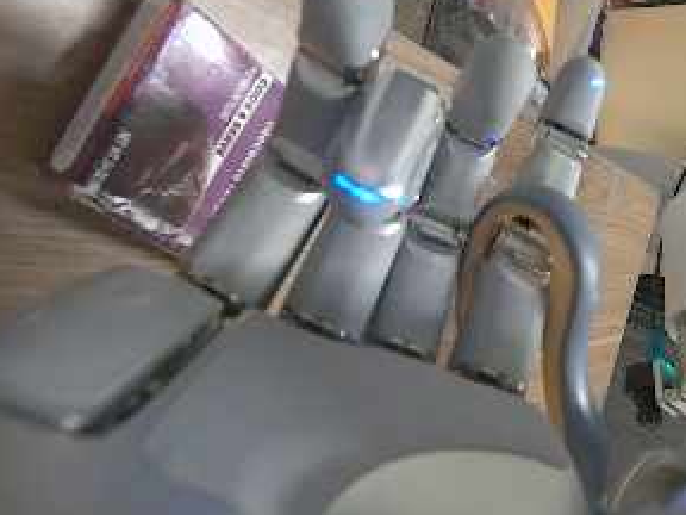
### What's the depth of pixel [79, 180] in this frame? (Unit: centimetres) A rough figure will do. Just the number.
19

### What's the depth of pixel [65, 196] in this frame? (Unit: centimetres) A rough figure will do. Just the number.
22

### What's the depth of pixel [91, 84] in this frame? (Unit: centimetres) A rough figure will do. Just the number.
22

### What's the depth of pixel [25, 103] in this frame? (Unit: centimetres) A rough figure will do. Just the number.
21

### What's the depth of pixel [184, 87] in this frame? (Unit: centimetres) A rough figure will do. Just the number.
20

